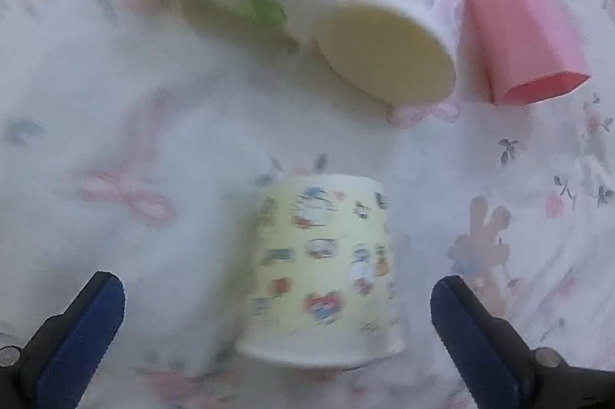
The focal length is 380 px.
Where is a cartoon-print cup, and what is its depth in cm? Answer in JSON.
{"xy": [319, 301], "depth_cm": 12.6}
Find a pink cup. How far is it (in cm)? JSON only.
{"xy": [529, 41], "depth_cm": 16.9}
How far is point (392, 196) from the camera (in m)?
0.196
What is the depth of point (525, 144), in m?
0.217
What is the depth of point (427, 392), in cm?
17.6
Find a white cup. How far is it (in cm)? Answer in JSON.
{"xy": [390, 39], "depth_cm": 15.0}
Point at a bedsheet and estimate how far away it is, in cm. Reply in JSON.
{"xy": [69, 121], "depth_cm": 16.4}
